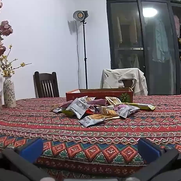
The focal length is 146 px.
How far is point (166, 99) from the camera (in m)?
0.788
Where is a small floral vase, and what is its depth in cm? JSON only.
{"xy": [9, 93], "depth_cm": 76.7}
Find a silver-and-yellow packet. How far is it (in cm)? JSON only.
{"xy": [94, 119], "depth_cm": 43.8}
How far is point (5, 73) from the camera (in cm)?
74.7
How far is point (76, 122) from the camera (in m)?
0.473
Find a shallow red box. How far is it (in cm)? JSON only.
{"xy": [99, 93], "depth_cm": 69.0}
